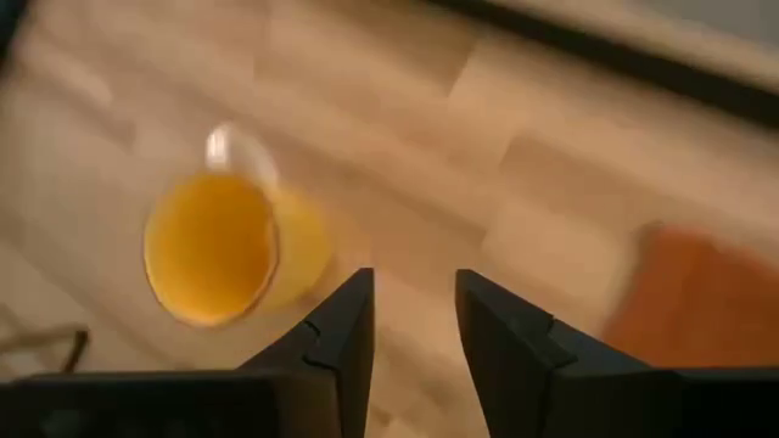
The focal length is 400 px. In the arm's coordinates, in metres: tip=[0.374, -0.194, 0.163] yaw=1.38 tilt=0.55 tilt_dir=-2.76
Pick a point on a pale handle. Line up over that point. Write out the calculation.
Pale handle: pixel (237, 145)
Where the gripper would land: (480, 268)
Error right in the picture ≈ -0.197 m
Error up in the picture ≈ 0.099 m
Picture right, in the arm's axes = (cos(yaw), sin(yaw)) = (cos(1.38), sin(1.38)) = (0.190, 0.982)
Picture up, in the arm's axes = (-sin(yaw), cos(yaw)) = (-0.982, 0.190)
Move = error right × picture right + error up × picture up = -0.197 × (0.190, 0.982) + 0.099 × (-0.982, 0.190) = (-0.135, -0.175) m
New position = tip + move = (0.374, -0.194) + (-0.135, -0.175) = (0.239, -0.369) m
Distance to move = √((-0.135)² + (-0.175)²) = 0.221 m
Lined up before moving (within 0.02 m)? 0.221 ≥ 0.02, so no
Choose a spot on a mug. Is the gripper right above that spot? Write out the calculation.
Mug: pixel (225, 248)
Where the gripper would land: (480, 268)
Error right in the picture ≈ -0.127 m
Error up in the picture ≈ 0.011 m
Picture right, in the arm's axes = (cos(yaw), sin(yaw)) = (cos(1.38), sin(1.38)) = (0.190, 0.982)
Picture up, in the arm's axes = (-sin(yaw), cos(yaw)) = (-0.982, 0.190)
Move = error right × picture right + error up × picture up = -0.127 × (0.190, 0.982) + 0.011 × (-0.982, 0.190) = (-0.035, -0.123) m
New position = tip + move = (0.374, -0.194) + (-0.035, -0.123) = (0.339, -0.317) m
Distance to move = √((-0.035)² + (-0.123)²) = 0.128 m
Lined up (within 0.02 m)? 0.128 ≥ 0.02, so no
